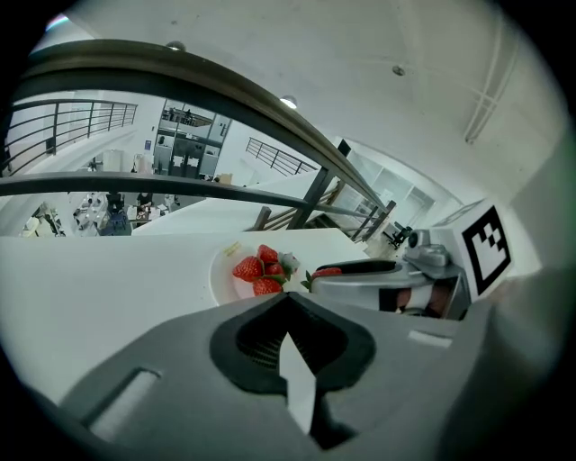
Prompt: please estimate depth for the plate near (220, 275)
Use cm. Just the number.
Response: 16.1

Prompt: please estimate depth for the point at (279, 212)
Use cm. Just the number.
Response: 283.1

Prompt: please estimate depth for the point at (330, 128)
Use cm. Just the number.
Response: 345.5

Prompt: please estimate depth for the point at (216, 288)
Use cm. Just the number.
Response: 14.8

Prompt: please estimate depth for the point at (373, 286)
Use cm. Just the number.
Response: 9.1

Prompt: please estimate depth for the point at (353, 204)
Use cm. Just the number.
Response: 495.0

